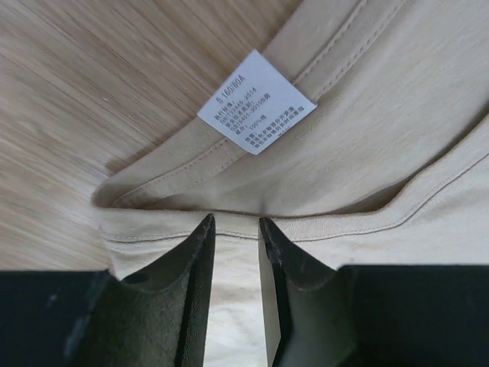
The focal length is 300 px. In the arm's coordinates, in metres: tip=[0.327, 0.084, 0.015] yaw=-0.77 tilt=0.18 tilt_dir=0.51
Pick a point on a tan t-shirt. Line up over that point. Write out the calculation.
Tan t-shirt: at (377, 179)
Where the gripper would land: (238, 215)
Offset right in the image: about 0.065 m
Offset up in the image: about 0.022 m
Image right, in the arm's axes = (cos(yaw), sin(yaw)) = (cos(-0.77), sin(-0.77)) = (0.718, -0.696)
Image up, in the arm's axes = (-sin(yaw), cos(yaw)) = (0.696, 0.718)
Move = offset right * image right + offset up * image up = 0.065 * (0.718, -0.696) + 0.022 * (0.696, 0.718) = (0.062, -0.029) m
New position = tip + move = (0.327, 0.084) + (0.062, -0.029) = (0.389, 0.055) m
Distance to move = sqrt(0.062^2 + (-0.029)^2) = 0.068 m
Already lined up (within 0.02 m)? 0.068 >= 0.02, so no
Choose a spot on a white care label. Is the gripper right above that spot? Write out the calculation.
White care label: at (257, 105)
Where the gripper would land: (238, 215)
Offset right in the image: about 0.007 m
Offset up in the image: about 0.060 m
Image right, in the arm's axes = (cos(yaw), sin(yaw)) = (cos(-0.77), sin(-0.77)) = (0.718, -0.696)
Image up, in the arm's axes = (-sin(yaw), cos(yaw)) = (0.696, 0.718)
Move = offset right * image right + offset up * image up = 0.007 * (0.718, -0.696) + 0.060 * (0.696, 0.718) = (0.047, 0.038) m
New position = tip + move = (0.327, 0.084) + (0.047, 0.038) = (0.374, 0.122) m
Distance to move = sqrt(0.047^2 + 0.038^2) = 0.060 m
Lined up (within 0.02 m)? 0.060 >= 0.02, so no
